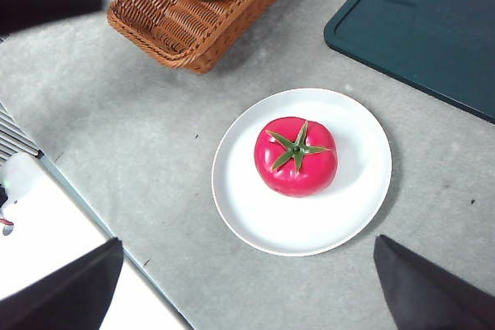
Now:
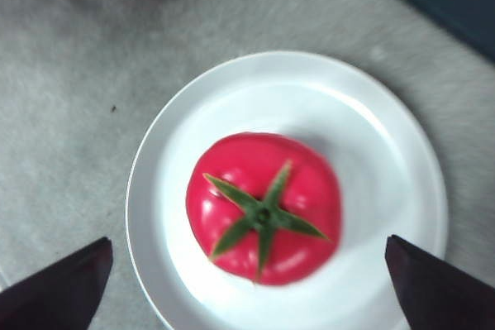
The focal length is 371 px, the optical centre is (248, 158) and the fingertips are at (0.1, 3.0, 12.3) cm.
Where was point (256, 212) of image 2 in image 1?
[293, 149]
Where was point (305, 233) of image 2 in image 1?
[318, 153]
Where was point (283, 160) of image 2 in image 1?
[304, 122]
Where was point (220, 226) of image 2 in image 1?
[274, 158]
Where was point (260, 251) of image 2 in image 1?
[296, 166]
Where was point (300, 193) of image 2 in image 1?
[314, 137]
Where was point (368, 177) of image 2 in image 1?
[352, 148]
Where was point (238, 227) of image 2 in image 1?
[284, 157]
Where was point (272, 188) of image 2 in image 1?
[299, 136]
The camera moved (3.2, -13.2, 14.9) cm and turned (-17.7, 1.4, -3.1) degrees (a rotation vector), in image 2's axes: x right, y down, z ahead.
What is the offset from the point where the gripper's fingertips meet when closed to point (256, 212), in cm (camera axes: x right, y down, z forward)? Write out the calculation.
Match in image 1: (293, 149)
Lens distortion: small
Without the rotation = (293, 149) rotated by (17.7, -1.4, 3.1) degrees = (290, 32)
Parallax in y = 32 - 212 = -180 px
Pixels from centre = 32 - 158 = -126 px
Depth = (focal length * move down - pixels from centre * move ahead) / parallax = (371 * (-13.2) - (-126) * 14.9) / (-180) = (-4897.2 - (-1877.4)) / (-180) = -3019.8 / (-180) = 16.8 cm
Right of the camera = (x - centre x) * depth / focal length = (256 - 248) * 16.8 / 371 = 0.4 cm
Down from the camera = (y - centre y) * depth / focal length = (212 - 158) * 16.8 / 371 = 2.4 cm
From the fingertips = (right, down, depth) - fingertips = (0.4, 2.4, 16.8) - (0.1, 3.0, 12.3) = (0.3, -0.6, 4.5) cm
Between the fingers? no
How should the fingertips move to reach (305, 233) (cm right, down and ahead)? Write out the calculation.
Match in image 1: (318, 153)
Lens distortion: small
Without the rotation = (318, 153) rotated by (17.7, -1.4, 3.1) degrees = (315, 38)
Parallax in y = 38 - 233 = -195 px
Pixels from centre = 38 - 158 = -120 px
Depth = (focal length * move down - pixels from centre * move ahead) / parallax = (371 * (-13.2) - (-120) * 14.9) / (-195) = (-4897.2 - (-1788)) / (-195) = -3109.2 / (-195) = 15.9 cm
Right of the camera = (x - centre x) * depth / focal length = (305 - 248) * 15.9 / 371 = 2.4 cm
Down from the camera = (y - centre y) * depth / focal length = (233 - 158) * 15.9 / 371 = 3.2 cm
From the fingertips = (right, down, depth) - fingertips = (2.4, 3.2, 15.9) - (0.1, 3.0, 12.3) = (2.3, 0.2, 3.6) cm
Between the fingers? no
